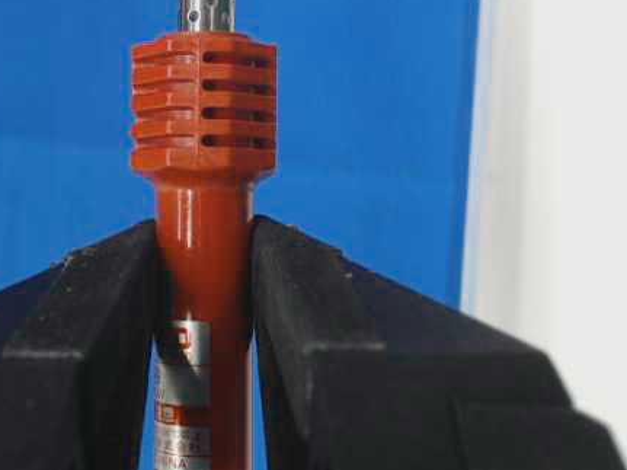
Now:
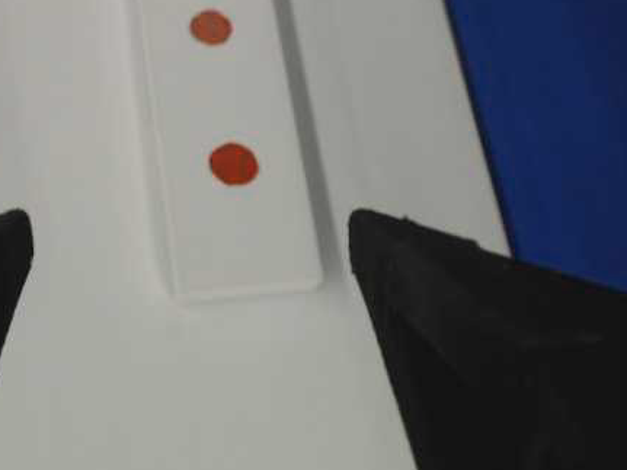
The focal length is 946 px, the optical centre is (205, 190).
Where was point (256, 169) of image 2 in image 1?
out of view
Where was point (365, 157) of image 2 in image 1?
out of view
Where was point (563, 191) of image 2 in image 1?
out of view
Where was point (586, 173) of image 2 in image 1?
out of view
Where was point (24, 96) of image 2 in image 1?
out of view
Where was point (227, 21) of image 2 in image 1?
out of view
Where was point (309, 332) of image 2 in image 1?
out of view
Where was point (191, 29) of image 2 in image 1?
out of view
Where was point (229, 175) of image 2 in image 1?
out of view
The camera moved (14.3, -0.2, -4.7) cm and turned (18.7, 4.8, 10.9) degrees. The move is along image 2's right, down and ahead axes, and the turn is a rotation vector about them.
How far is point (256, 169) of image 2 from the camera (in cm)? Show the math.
Same point in image 1: out of view, so can't triangulate
Estimated depth ≈ 36.1 cm
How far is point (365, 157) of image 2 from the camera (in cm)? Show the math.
Same point in image 1: out of view, so can't triangulate
Estimated depth ≈ 38.0 cm
